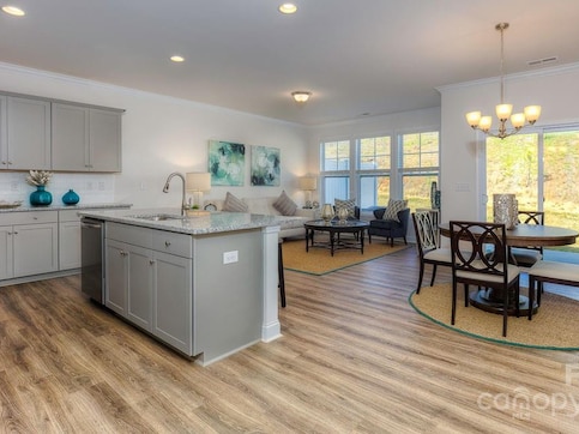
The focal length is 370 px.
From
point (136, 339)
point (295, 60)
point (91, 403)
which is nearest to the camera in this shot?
point (91, 403)

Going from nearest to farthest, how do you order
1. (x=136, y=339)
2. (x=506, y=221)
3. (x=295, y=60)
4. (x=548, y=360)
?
(x=548, y=360), (x=136, y=339), (x=506, y=221), (x=295, y=60)

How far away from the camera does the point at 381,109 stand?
735cm

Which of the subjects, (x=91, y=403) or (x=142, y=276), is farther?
(x=142, y=276)

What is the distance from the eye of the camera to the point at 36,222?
15.3 ft

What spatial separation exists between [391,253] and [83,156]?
16.2 ft

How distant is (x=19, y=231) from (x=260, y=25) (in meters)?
3.65

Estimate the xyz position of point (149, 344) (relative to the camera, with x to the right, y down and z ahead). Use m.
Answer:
(-1.04, 0.95, 2.83)

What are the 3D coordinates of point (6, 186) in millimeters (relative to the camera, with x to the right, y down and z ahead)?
(-3535, -384, 4840)

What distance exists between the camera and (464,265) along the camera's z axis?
3100mm

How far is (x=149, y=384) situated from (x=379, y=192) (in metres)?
6.87

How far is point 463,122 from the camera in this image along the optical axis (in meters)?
5.37

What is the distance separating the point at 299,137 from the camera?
9.12 m

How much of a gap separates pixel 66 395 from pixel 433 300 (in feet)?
10.3

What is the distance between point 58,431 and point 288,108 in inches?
249

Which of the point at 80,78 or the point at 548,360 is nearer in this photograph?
the point at 548,360

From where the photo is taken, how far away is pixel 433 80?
5256mm

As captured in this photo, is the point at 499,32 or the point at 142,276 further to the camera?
the point at 499,32

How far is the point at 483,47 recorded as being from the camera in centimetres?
394

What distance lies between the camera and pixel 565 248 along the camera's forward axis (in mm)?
4865

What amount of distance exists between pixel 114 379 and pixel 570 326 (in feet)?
11.3

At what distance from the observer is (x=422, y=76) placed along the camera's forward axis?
504 centimetres

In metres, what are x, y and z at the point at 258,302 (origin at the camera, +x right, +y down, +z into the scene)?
(-0.23, 0.64, 2.81)
